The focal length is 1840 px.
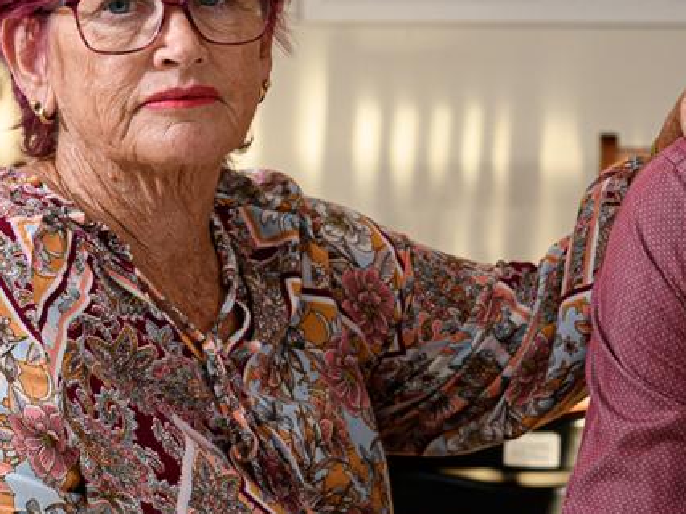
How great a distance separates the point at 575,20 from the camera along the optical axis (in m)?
3.73

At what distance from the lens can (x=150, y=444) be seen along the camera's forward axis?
154 centimetres

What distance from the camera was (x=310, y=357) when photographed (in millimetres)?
1711

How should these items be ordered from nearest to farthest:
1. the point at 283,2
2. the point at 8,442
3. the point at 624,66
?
the point at 8,442
the point at 283,2
the point at 624,66

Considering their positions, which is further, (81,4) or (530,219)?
(530,219)

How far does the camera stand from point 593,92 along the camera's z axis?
3.74 m

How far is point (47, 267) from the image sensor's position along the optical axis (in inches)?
60.3

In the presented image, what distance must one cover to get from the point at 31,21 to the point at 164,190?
7.2 inches

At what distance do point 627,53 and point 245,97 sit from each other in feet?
7.24

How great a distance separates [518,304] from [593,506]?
431mm

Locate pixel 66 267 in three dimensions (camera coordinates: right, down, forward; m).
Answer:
(-0.22, 0.01, 1.55)

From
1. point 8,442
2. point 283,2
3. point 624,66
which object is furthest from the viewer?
point 624,66

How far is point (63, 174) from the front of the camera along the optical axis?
1.67 meters

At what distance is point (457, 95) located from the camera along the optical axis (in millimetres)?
3750

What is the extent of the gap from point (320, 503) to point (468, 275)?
0.34 metres

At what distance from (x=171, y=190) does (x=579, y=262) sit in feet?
1.52

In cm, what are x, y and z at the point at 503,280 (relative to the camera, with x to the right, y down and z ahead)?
(17, 2, 190)

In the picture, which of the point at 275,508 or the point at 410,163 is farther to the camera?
the point at 410,163

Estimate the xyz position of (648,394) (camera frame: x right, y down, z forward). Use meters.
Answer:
(0.25, 0.11, 1.50)

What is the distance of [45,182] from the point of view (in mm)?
1657

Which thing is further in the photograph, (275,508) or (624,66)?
(624,66)

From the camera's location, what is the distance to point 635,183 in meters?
1.66

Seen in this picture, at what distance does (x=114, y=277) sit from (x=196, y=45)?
8.1 inches
